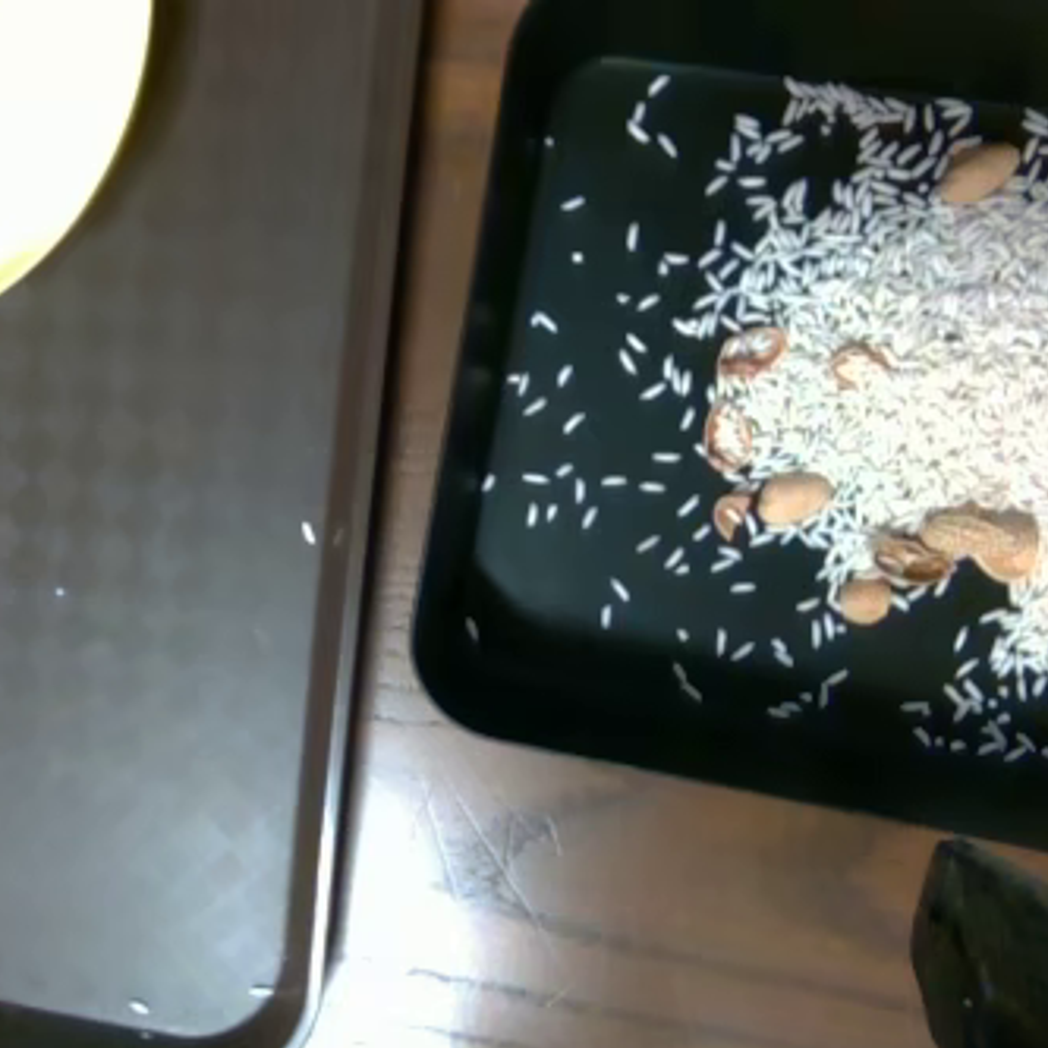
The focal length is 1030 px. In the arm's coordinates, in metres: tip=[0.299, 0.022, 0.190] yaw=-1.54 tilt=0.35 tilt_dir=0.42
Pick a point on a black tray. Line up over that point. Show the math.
Black tray: at (558, 681)
Where the gripper would land: (490, 609)
Gap right in the image ≈ 0.019 m
Gap up in the image ≈ -0.020 m
Image right, in the arm's axes = (cos(yaw), sin(yaw)) = (cos(-1.54), sin(-1.54)) = (0.031, -1.000)
Image up, in the arm's axes = (-sin(yaw), cos(yaw)) = (1.000, 0.031)
Move = gap right × image right + gap up × image up = 0.019 × (0.031, -1.000) + (-0.020) × (1.000, 0.031) = (-0.019, -0.020) m
Target = tip + move = (0.299, 0.022) + (-0.019, -0.020) = (0.280, 0.002) m
Distance to move = √((-0.019)² + (-0.020)²) = 0.028 m
Already lined up (within 0.02 m)? 0.028 ≥ 0.02, so no
